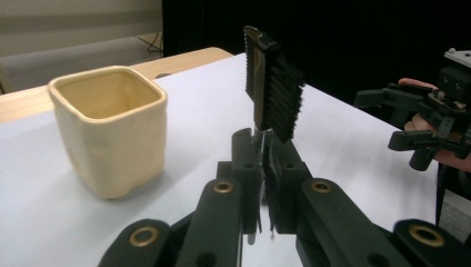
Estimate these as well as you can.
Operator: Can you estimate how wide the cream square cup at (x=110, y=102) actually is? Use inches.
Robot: 3.9
